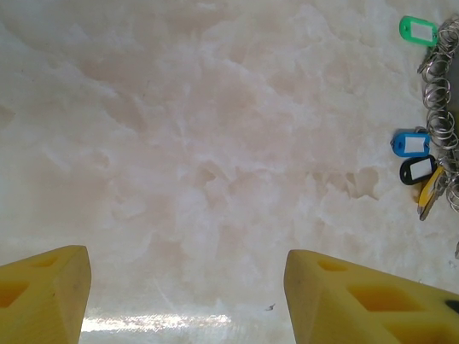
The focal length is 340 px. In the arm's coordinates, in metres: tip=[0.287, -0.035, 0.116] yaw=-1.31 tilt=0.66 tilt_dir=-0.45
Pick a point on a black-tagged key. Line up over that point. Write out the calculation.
Black-tagged key: at (417, 171)
Where the gripper would land: (103, 208)
Gap right in the picture ≈ 0.286 m
Gap up in the picture ≈ 0.014 m
Picture right, in the arm's axes = (cos(yaw), sin(yaw)) = (cos(-1.31), sin(-1.31)) = (0.258, -0.966)
Picture up, in the arm's axes = (-sin(yaw), cos(yaw)) = (0.966, 0.258)
Move = gap right × picture right + gap up × picture up = 0.286 × (0.258, -0.966) + 0.014 × (0.966, 0.258) = (0.087, -0.273) m
New position = tip + move = (0.287, -0.035) + (0.087, -0.273) = (0.374, -0.308) m
Distance to move = √(0.087² + (-0.273)²) = 0.287 m
Lined up before the move (within 0.02 m)? 0.287 ≥ 0.02, so no
